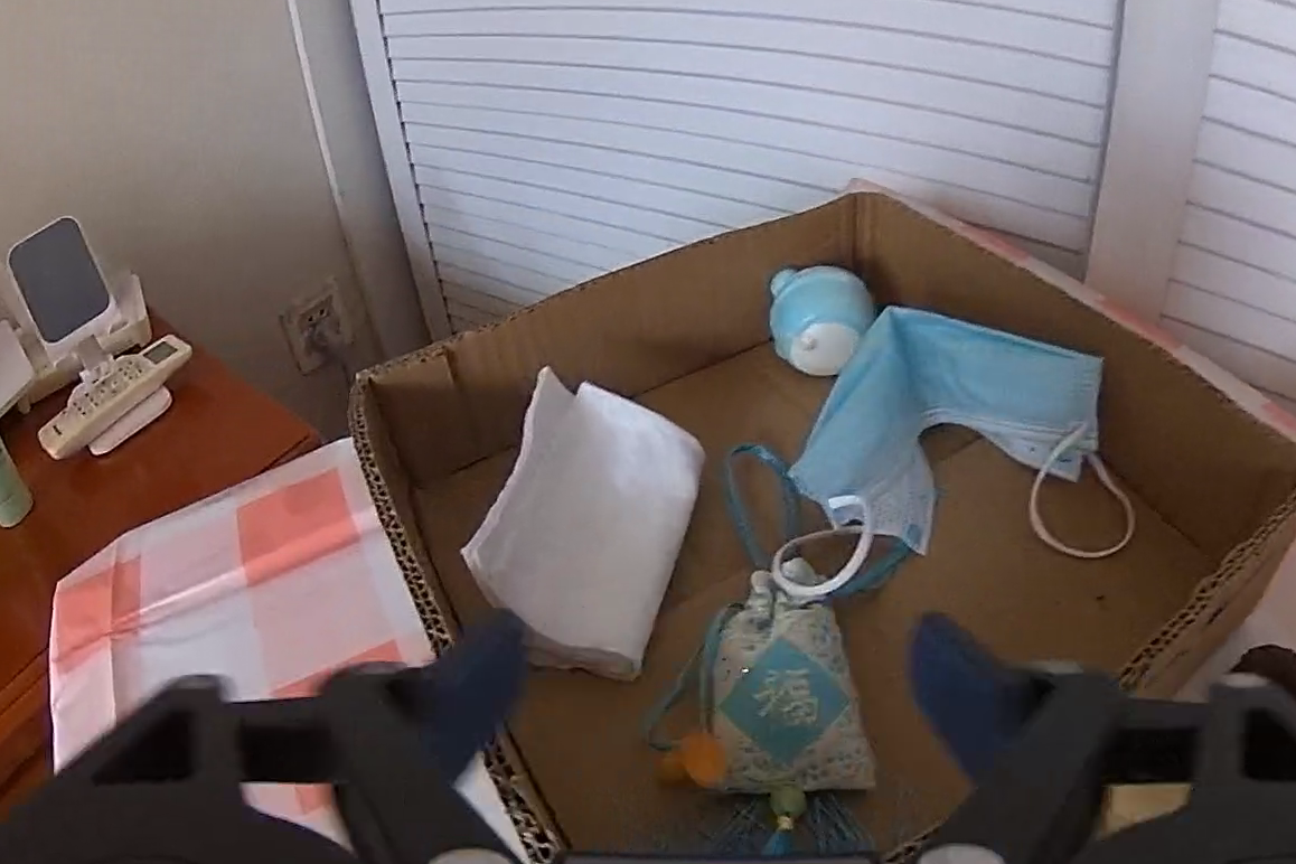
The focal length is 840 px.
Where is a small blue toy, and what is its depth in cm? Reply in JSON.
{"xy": [822, 310], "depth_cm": 34.7}
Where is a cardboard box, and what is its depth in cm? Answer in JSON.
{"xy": [672, 330], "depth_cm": 36.9}
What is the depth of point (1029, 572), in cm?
27.7
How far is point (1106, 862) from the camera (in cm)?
5.6
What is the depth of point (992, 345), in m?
0.300
